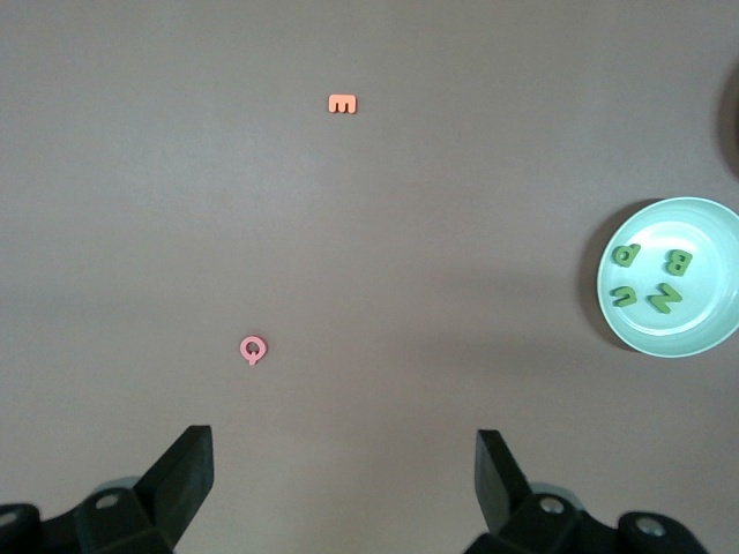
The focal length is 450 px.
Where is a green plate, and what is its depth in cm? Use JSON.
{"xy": [667, 271], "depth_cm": 56.1}
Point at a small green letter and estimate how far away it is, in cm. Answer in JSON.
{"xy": [625, 254], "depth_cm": 55.6}
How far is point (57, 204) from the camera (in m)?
0.562
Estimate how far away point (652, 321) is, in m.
0.570
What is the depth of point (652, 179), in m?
0.552
